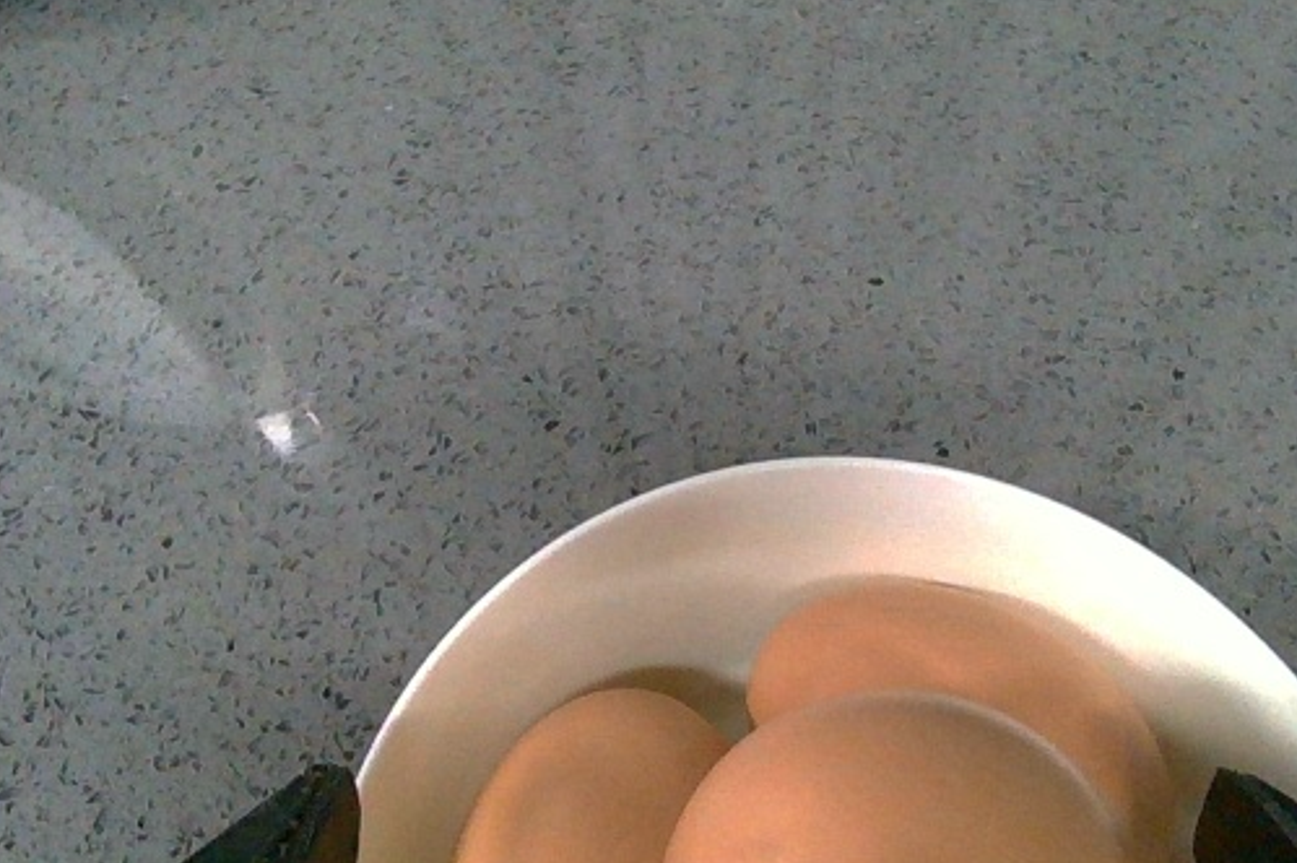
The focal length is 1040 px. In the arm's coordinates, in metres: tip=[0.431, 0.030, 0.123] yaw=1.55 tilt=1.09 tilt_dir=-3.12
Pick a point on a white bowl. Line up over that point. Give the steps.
White bowl: at (627, 583)
Where the gripper would land: (759, 801)
Error right in the image: about -0.017 m
Error up in the image: about 0.036 m
Image right, in the arm's axes = (cos(yaw), sin(yaw)) = (cos(1.55), sin(1.55)) = (0.021, 1.000)
Image up, in the arm's axes = (-sin(yaw), cos(yaw)) = (-1.000, 0.021)
Move = error right * image right + error up * image up = -0.017 * (0.021, 1.000) + 0.036 * (-1.000, 0.021) = (-0.036, -0.016) m
New position = tip + move = (0.431, 0.030) + (-0.036, -0.016) = (0.395, 0.014) m
Distance to move = sqrt((-0.036)^2 + (-0.016)^2) = 0.039 m
Lined up before the move (within 0.02 m)? 0.039 >= 0.02, so no
